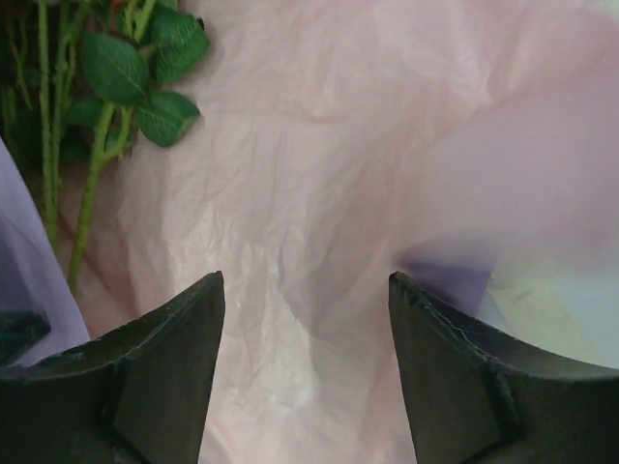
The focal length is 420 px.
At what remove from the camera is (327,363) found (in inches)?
7.83

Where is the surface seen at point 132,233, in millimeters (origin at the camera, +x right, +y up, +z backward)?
(-98, -1, -232)

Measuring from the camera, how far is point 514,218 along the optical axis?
0.595 feet

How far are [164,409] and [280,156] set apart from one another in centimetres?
15.5

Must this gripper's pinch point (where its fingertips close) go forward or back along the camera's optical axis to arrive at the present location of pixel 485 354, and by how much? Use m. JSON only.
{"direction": "back", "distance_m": 0.072}

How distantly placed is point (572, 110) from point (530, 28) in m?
0.04

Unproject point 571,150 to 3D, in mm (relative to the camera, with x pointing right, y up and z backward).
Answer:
(109, 34, -173)

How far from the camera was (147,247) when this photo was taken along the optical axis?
0.23m

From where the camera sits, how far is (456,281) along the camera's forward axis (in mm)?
187

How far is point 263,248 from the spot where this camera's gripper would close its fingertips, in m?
0.06

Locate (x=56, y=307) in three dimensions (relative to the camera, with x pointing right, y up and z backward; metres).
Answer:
(-0.124, -0.037, -0.204)

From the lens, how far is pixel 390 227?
0.20 m

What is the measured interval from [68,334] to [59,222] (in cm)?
7.0

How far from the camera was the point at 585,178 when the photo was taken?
0.17m

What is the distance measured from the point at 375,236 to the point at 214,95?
124 mm

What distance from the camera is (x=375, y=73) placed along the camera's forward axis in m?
0.21

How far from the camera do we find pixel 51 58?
0.760ft

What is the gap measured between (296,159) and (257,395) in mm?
120

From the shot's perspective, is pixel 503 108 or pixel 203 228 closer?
pixel 503 108

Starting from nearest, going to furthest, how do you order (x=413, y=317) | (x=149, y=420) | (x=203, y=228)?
(x=149, y=420), (x=413, y=317), (x=203, y=228)

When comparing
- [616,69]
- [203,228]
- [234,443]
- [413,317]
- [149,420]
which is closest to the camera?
[149,420]

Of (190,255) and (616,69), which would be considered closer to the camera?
(616,69)

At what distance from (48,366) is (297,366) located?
14.4 cm

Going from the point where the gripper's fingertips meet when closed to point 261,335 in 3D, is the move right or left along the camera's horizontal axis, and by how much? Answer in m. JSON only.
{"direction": "left", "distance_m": 0.022}

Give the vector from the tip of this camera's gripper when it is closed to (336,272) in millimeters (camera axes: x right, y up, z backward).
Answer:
(15, -2, -54)

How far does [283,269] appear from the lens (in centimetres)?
20.6
